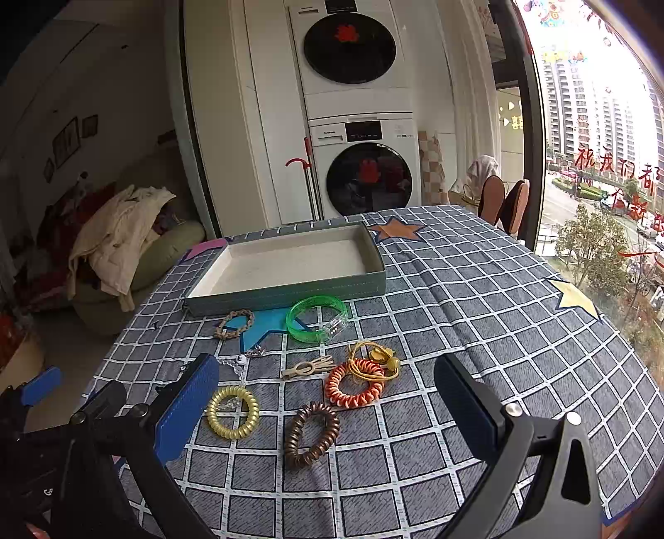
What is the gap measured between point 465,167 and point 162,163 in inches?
73.75

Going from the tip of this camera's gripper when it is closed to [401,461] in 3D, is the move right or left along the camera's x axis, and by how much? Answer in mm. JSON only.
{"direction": "right", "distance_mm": 56}

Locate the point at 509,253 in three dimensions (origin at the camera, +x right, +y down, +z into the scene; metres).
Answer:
(0.339, -0.054, 0.379)

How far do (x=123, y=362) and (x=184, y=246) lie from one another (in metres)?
0.877

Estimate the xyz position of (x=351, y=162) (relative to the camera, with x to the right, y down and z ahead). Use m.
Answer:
(0.149, -0.678, 1.313)

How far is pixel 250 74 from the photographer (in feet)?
3.316

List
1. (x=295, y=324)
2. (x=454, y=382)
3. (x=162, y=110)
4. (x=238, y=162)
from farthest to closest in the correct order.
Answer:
(x=162, y=110) → (x=238, y=162) → (x=295, y=324) → (x=454, y=382)

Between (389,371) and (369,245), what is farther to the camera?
(369,245)

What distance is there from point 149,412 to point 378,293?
30.9 cm

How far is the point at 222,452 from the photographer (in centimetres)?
17.4

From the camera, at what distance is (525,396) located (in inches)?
6.47

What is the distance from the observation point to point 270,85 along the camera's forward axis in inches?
43.44

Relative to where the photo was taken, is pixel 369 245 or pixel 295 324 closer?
pixel 295 324

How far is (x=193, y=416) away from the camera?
0.253 feet

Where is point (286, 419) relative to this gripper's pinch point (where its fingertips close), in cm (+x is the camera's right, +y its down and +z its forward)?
(-3.6, 8.5, 7.3)

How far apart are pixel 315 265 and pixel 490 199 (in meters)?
0.868

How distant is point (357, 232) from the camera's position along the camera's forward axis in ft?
1.661

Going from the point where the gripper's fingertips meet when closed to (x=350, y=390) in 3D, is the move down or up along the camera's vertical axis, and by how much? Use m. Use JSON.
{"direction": "down", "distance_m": 0.063}

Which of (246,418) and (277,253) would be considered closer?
(246,418)

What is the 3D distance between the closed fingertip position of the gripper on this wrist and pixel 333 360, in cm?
13.6

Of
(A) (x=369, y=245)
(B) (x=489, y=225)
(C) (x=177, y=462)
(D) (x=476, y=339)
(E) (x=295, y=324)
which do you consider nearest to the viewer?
(C) (x=177, y=462)

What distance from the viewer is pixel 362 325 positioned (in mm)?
297

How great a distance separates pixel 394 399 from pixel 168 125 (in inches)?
96.42

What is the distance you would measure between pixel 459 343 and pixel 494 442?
21.3 centimetres

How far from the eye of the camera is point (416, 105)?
122.3 cm

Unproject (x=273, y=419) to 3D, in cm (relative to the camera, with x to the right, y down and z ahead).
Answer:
(-4.6, 12.2, 20.3)

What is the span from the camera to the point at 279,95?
114.0 centimetres
